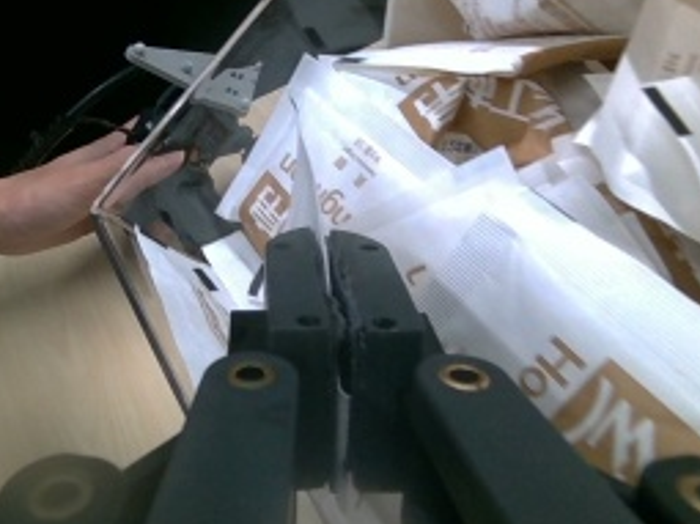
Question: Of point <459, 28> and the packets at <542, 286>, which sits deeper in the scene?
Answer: point <459, 28>

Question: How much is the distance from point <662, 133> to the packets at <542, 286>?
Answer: 3.3 cm

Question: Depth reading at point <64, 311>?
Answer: 39.9 cm

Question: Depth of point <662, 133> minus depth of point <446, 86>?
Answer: -3.0 cm

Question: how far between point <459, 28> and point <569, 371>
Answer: 10.1 cm

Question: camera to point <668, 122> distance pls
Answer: 10.4 cm

